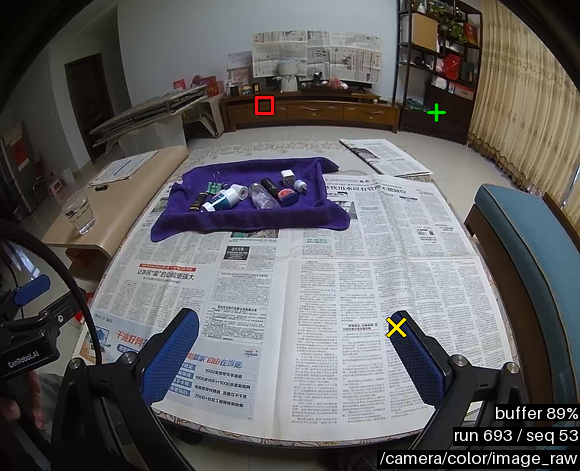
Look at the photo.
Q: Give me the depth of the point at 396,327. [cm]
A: 9.7 centimeters
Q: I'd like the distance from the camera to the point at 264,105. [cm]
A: 186.4 centimeters
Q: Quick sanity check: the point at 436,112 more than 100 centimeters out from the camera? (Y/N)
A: Y
